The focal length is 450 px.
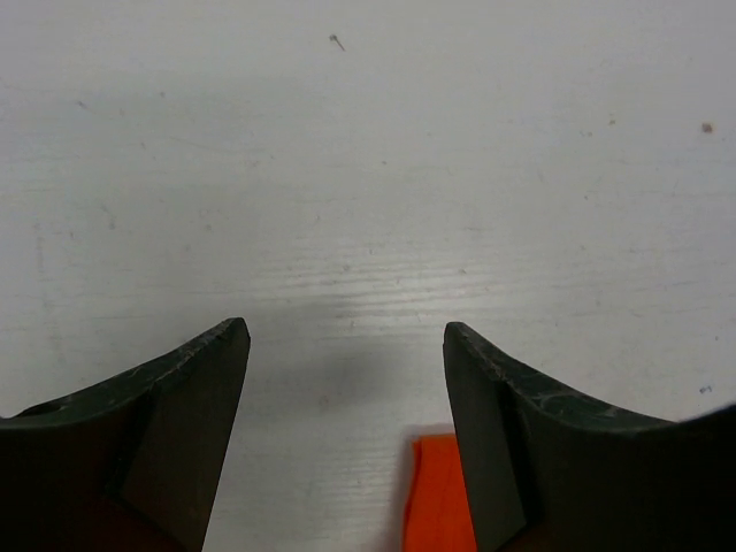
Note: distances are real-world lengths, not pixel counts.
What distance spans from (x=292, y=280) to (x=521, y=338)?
0.376 feet

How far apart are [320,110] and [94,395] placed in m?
0.175

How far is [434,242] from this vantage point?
0.725 ft

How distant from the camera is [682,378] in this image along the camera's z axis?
22.7 centimetres

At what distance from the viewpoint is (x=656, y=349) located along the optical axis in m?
0.227

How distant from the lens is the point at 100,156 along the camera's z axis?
0.208 meters

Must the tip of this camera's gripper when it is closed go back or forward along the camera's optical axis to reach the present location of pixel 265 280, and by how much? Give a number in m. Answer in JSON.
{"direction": "forward", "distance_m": 0.061}

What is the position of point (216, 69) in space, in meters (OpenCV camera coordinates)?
(-0.069, -0.103, 0.218)

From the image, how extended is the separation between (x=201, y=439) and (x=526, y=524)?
75 mm

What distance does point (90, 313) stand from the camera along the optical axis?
7.90 inches

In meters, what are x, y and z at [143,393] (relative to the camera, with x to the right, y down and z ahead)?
(-0.041, 0.022, 0.085)

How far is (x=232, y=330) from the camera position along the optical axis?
0.445ft

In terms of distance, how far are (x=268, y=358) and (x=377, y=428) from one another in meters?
0.060

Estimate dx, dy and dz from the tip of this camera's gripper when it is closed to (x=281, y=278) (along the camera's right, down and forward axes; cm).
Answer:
(-3.1, -1.7, 6.2)

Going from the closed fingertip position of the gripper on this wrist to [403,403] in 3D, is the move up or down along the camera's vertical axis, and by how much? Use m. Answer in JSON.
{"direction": "down", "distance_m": 0.041}

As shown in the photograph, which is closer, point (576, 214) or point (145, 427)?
point (145, 427)

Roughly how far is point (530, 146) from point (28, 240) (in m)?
0.245

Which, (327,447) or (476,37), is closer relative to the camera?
(327,447)

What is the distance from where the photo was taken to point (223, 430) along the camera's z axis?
5.00 inches

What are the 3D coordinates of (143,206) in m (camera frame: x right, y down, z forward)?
(-0.100, -0.034, 0.208)

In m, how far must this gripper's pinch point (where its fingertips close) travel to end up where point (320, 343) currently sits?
0.063

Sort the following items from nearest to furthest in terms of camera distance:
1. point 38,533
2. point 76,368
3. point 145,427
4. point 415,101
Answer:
1. point 38,533
2. point 145,427
3. point 76,368
4. point 415,101

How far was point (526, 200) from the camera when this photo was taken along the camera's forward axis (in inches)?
8.99

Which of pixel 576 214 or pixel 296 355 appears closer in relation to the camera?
pixel 296 355

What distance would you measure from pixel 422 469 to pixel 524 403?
13.9 cm

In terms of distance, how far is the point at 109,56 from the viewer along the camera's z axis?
213mm

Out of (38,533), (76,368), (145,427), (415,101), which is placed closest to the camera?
(38,533)
